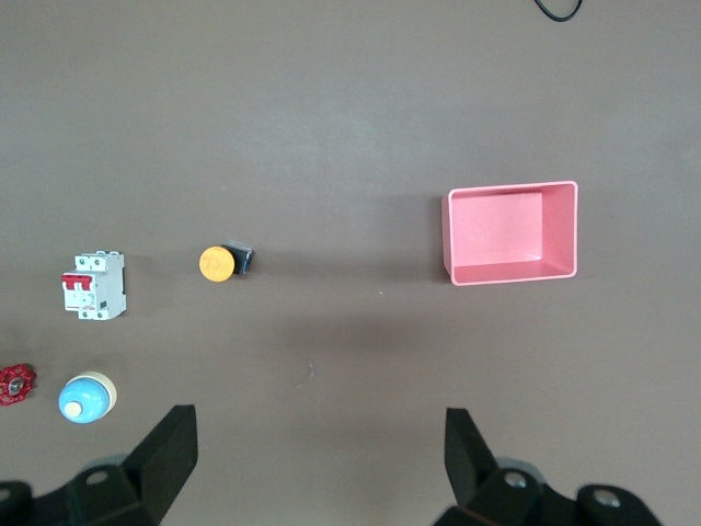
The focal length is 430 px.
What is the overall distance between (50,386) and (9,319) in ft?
0.336

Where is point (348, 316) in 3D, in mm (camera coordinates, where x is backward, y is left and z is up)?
(-556, 6, -67)

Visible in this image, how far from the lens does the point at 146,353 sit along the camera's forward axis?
0.558 m

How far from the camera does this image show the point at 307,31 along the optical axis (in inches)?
19.63

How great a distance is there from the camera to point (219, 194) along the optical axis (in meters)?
0.527

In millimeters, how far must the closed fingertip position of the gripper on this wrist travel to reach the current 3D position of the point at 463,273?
387

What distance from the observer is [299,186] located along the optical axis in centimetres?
52.8

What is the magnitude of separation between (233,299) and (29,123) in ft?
1.063

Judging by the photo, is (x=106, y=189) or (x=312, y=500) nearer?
(x=106, y=189)

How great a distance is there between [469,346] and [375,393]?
14.2 cm

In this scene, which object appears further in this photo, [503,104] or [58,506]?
[503,104]

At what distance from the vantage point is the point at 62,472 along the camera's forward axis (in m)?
0.584

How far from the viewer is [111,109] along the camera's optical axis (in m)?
0.507

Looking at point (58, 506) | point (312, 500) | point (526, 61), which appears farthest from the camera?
point (312, 500)

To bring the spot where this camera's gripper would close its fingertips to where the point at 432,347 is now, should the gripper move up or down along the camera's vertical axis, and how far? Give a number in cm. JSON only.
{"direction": "down", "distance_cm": 5.1}

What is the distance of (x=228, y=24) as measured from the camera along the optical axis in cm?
49.5

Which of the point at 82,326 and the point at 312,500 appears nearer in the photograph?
the point at 82,326

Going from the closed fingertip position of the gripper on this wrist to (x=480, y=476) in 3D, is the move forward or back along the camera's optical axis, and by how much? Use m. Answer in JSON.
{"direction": "back", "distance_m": 0.051}

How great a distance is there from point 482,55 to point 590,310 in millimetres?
357

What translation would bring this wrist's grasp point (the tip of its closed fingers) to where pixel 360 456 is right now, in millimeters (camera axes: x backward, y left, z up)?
(-427, -21, -208)

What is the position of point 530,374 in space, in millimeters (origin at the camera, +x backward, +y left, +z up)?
(-575, -242, -149)

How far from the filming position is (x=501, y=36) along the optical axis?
50.4cm

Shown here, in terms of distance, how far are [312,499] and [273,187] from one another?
43.8cm

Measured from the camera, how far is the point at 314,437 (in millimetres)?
584

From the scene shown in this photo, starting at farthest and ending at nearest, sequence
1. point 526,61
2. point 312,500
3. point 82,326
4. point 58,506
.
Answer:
point 312,500 > point 82,326 > point 526,61 > point 58,506

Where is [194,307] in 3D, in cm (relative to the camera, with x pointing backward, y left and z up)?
(-55.0, 20.6, -5.5)

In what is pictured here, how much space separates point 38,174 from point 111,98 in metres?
0.132
